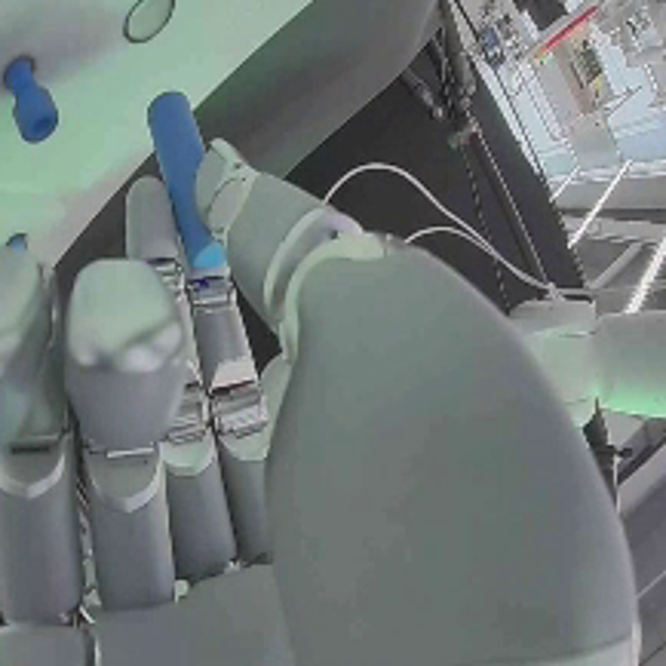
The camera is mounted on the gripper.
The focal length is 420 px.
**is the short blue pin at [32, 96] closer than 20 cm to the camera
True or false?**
True.

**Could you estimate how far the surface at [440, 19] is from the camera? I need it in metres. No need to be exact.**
Around 0.54 m.

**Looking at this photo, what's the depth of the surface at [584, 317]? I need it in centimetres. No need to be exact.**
Around 41 cm.

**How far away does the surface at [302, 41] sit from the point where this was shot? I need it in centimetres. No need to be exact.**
Around 26 cm.

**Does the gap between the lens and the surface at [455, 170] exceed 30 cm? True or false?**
True.

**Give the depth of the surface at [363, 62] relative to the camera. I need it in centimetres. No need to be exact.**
Around 41 cm.

